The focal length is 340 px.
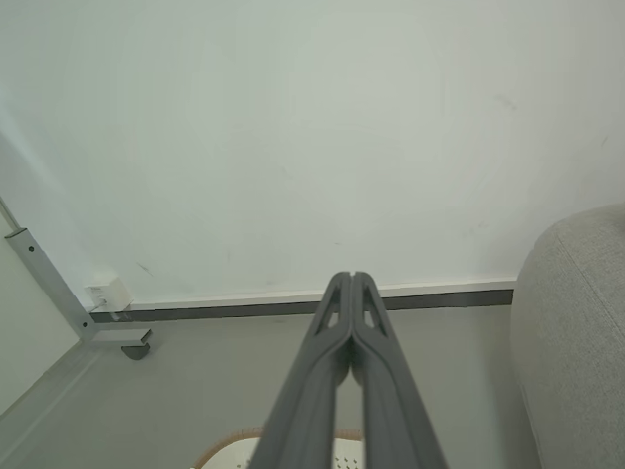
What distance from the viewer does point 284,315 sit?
2.987 ft

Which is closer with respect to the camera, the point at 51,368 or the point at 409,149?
the point at 409,149

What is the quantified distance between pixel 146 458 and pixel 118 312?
1.567 ft

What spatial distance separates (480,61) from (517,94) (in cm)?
8.2

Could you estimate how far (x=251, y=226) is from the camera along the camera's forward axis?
801mm

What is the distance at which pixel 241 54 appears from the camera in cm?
63.1

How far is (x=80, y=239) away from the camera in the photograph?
96.9 cm

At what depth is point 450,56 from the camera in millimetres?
537

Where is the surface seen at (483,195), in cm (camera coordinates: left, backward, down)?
(-32.4, -62.3, -7.5)

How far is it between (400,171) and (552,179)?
0.276m

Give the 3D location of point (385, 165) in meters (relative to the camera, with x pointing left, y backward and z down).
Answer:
(-0.139, -0.650, -0.131)

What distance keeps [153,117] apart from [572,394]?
2.657 ft

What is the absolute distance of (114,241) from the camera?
0.938m

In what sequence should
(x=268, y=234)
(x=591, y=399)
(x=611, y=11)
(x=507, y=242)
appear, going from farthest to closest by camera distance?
(x=268, y=234) > (x=507, y=242) > (x=611, y=11) > (x=591, y=399)

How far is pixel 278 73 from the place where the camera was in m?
0.628

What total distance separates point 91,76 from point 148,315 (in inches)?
24.29

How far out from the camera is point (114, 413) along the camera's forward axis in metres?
0.767

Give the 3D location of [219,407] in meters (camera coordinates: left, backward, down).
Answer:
(0.192, -0.702, 0.356)

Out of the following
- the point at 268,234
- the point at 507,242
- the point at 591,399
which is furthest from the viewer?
the point at 268,234

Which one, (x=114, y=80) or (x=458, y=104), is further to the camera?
(x=114, y=80)

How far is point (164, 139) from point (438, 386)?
0.730m

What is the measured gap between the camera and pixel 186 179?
2.577 ft

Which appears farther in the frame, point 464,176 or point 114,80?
point 114,80
